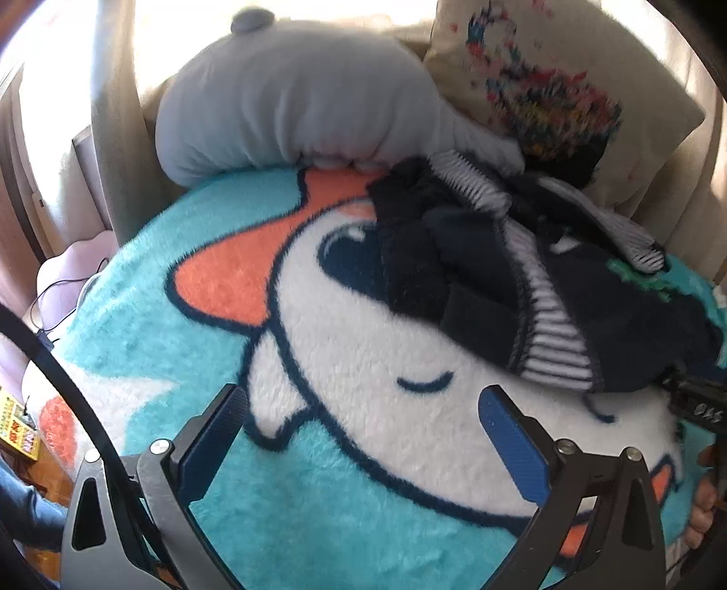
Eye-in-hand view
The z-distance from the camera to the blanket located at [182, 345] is 5.3 inches.
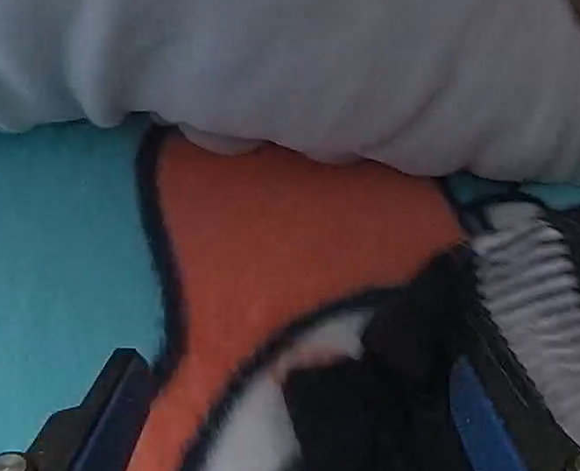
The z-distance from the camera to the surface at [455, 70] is 6.5 inches.
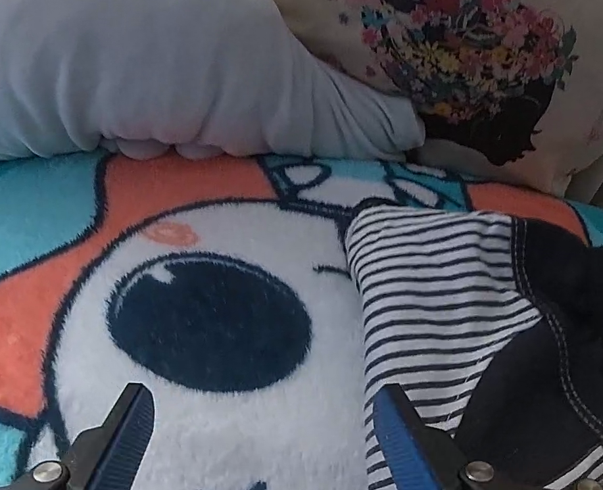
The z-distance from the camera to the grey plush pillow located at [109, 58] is 8.8 inches.
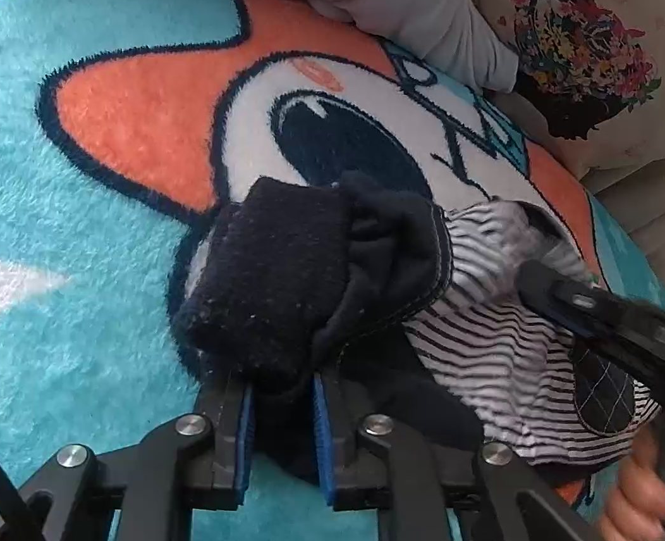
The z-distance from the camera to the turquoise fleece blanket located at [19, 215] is 4.1 inches.
